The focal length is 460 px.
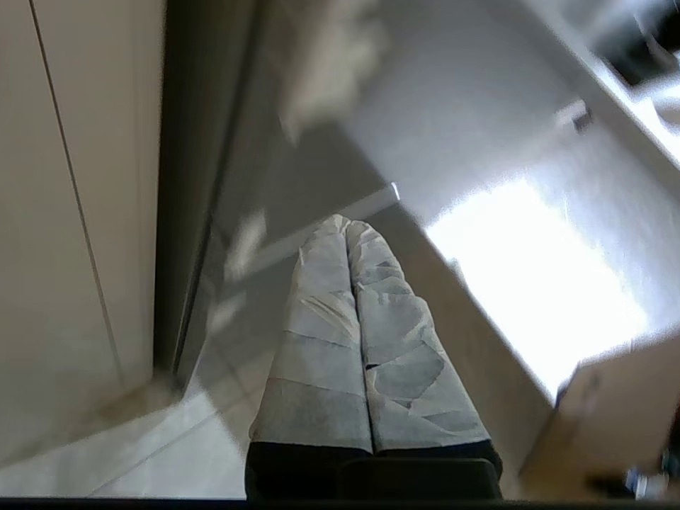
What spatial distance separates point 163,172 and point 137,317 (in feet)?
1.00

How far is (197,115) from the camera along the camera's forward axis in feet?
1.02

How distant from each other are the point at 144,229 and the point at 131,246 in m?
0.03

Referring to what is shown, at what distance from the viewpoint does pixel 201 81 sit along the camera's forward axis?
0.29 metres

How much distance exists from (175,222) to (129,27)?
0.20 meters

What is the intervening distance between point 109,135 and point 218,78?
3.50 inches

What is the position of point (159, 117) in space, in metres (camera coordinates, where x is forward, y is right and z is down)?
(0.310, -0.126, -0.096)

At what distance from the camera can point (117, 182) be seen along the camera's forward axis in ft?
1.16

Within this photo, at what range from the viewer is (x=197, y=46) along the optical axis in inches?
10.51

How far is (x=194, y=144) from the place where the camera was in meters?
0.33

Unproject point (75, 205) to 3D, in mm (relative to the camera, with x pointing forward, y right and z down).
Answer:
(355, -214, -41)

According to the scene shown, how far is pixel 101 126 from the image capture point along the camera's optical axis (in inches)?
11.62

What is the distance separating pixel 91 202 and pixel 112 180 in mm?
31

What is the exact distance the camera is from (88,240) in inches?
15.93

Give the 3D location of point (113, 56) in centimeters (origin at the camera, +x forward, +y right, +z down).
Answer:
(25.4, -13.0, -11.4)

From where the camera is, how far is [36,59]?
23.6cm

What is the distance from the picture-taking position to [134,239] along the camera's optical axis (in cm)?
43.5

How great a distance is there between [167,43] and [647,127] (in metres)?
0.72
